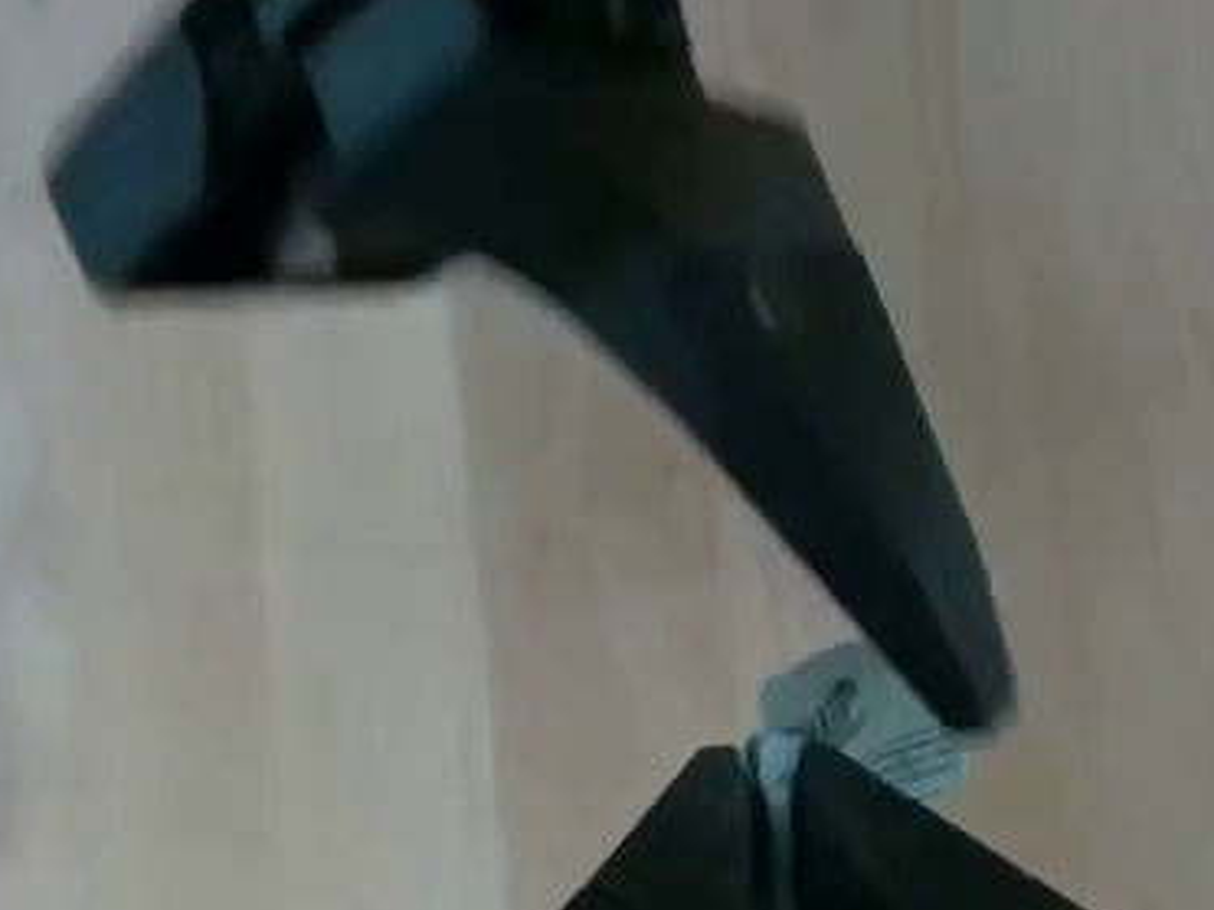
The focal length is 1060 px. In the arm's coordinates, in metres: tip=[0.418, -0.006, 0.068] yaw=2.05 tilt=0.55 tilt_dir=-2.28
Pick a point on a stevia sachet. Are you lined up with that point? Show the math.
Stevia sachet: pixel (842, 721)
Going straight down, the gripper lands at: (820, 773)
Error right in the picture ~ 0.009 m
Error up in the picture ~ 0.005 m
Picture right, in the arm's axes = (cos(yaw), sin(yaw)) = (cos(2.05), sin(2.05)) = (-0.461, 0.887)
Picture up, in the arm's axes = (-sin(yaw), cos(yaw)) = (-0.887, -0.461)
Move = error right * picture right + error up * picture up = 0.009 * (-0.461, 0.887) + 0.005 * (-0.887, -0.461) = (-0.009, 0.006) m
Target = tip + move = (0.418, -0.006) + (-0.009, 0.006) = (0.409, 0.000) m
Distance to move = sqrt((-0.009)**2 + 0.006**2) = 0.011 m
Lined up (within 0.02 m)? 0.011 < 0.02, so yes
